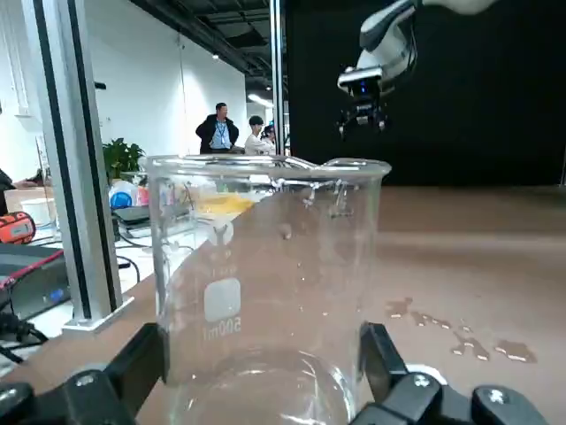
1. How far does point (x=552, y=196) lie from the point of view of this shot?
approximately 44.1 inches
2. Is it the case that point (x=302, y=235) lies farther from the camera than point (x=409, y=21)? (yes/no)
no
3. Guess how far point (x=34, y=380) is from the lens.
approximately 12.0 inches
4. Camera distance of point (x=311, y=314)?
approximately 6.0 inches
